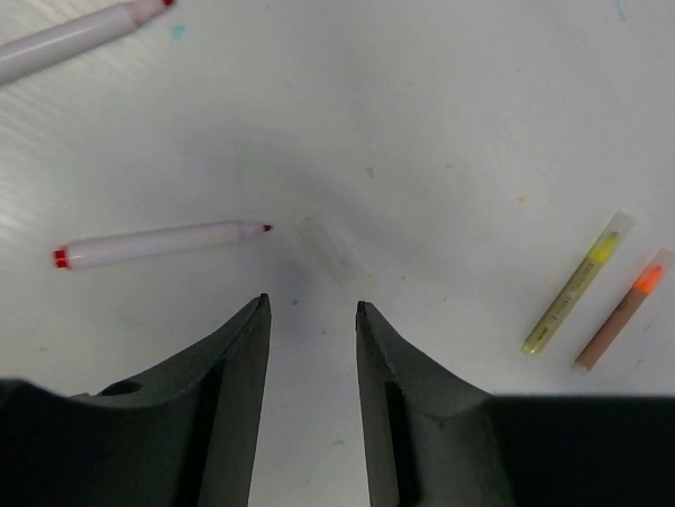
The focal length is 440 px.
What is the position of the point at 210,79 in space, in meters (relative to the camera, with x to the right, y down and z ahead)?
(-0.051, -0.070, 0.175)

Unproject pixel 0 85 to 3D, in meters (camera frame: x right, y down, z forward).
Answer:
(-0.116, -0.057, 0.148)

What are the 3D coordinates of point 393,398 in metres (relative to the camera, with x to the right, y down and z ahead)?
(0.009, 0.024, 0.073)

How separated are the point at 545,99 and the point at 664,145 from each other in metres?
0.127

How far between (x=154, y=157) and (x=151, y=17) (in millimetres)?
51

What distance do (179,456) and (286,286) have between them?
0.159 meters

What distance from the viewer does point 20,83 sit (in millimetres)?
150

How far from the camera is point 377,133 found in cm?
21.4

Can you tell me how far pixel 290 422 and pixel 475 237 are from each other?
15.1cm

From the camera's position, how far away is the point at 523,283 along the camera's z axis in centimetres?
29.3

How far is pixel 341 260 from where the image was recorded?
0.747 ft

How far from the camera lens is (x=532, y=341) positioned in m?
0.310

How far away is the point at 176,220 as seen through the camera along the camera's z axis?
0.186 meters

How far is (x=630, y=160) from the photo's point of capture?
0.300 metres

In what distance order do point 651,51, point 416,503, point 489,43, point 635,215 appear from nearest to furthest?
point 416,503 → point 489,43 → point 651,51 → point 635,215

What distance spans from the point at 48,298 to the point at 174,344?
5.6 cm

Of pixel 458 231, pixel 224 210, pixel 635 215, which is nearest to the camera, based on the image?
pixel 224 210

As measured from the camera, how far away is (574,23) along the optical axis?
0.245 metres

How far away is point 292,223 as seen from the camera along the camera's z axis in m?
0.210

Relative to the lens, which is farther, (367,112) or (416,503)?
(367,112)

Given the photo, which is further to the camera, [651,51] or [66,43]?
[651,51]

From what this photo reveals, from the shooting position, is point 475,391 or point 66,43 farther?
point 66,43

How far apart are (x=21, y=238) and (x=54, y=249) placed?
11mm
